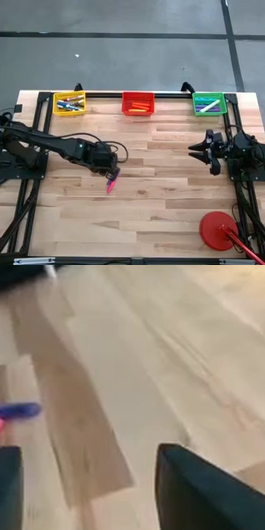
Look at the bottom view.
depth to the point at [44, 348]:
527 millimetres
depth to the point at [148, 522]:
312 millimetres
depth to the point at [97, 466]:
361 millimetres
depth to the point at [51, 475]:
365 millimetres
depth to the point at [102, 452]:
371 millimetres
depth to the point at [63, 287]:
651 millimetres
